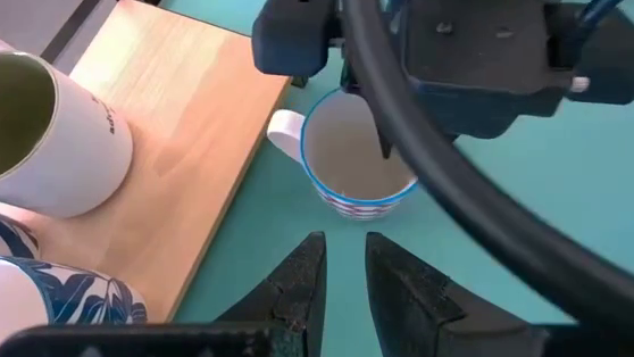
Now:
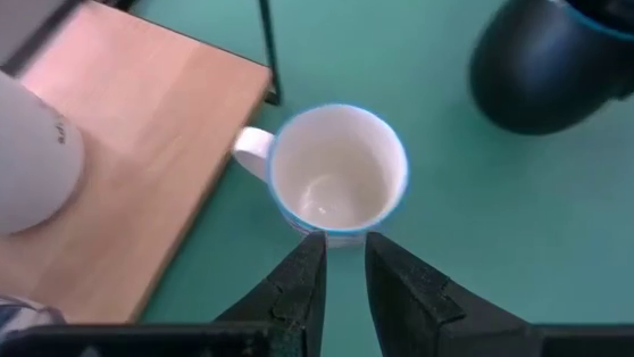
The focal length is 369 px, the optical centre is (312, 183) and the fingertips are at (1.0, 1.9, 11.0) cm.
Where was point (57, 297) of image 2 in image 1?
[118, 270]
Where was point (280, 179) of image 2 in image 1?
[310, 157]
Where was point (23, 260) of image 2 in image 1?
[86, 239]
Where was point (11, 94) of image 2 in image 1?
[69, 91]
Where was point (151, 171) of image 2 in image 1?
[192, 155]
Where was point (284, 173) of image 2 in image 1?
[314, 152]
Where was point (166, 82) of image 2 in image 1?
[200, 72]
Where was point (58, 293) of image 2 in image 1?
[119, 267]
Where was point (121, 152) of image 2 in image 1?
[163, 139]
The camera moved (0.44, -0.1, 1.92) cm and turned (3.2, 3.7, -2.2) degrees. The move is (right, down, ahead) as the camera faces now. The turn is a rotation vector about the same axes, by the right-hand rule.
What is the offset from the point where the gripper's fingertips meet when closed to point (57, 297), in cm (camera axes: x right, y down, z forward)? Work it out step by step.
Match in image 1: (118, 270)
Lens distortion: small, but the parallax is too slight for a reliable depth
Depth ≈ 25.3 cm
Right of the camera ≈ -17.7 cm
Down from the camera ≈ 7.9 cm
From the fingertips = (right, down, depth) − fingertips = (-17.7, 7.9, 25.3) − (1.0, 1.9, 11.0) = (-18.7, 6.0, 14.3) cm
Is that point where the fingertips would close? no
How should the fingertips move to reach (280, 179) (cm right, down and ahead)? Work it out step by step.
Match in image 1: (310, 157)
Lens distortion: small
Corrected for the turn = (310, 157) rotated by (-3.2, -3.7, 2.2) degrees = (287, 177)
Disparity in x = 287 − 280 = 7 px, too small to triangulate
Depth ≈ 22.9 cm
Right of the camera = (x − centre x) × depth ÷ focal length = (280 − 312) × 22.9 ÷ 369 = -2.0 cm
Down from the camera = (y − centre y) × depth ÷ focal length = (179 − 183) × 22.9 ÷ 369 = -0.2 cm
From the fingertips = (right, down, depth) − fingertips = (-2.0, -0.2, 22.9) − (1.0, 1.9, 11.0) = (-3.0, -2.1, 11.9) cm
Is that point where the fingertips would close? no
